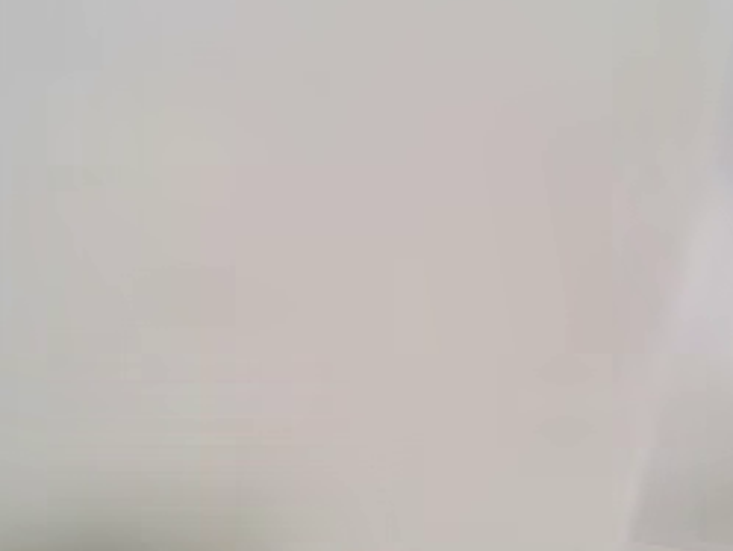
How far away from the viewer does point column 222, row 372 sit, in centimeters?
27.0 cm
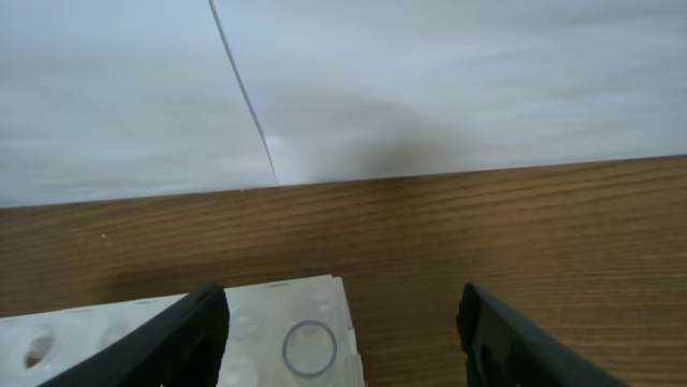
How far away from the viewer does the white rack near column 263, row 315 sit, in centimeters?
15.5 cm
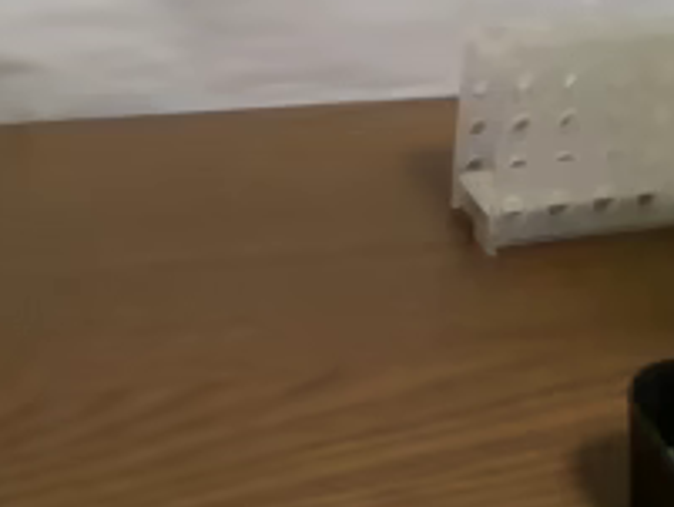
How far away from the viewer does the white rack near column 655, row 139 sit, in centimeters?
49.1 cm
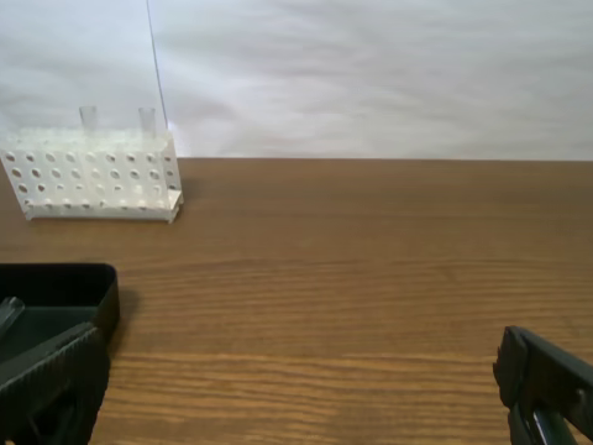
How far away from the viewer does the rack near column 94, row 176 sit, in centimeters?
45.8 cm
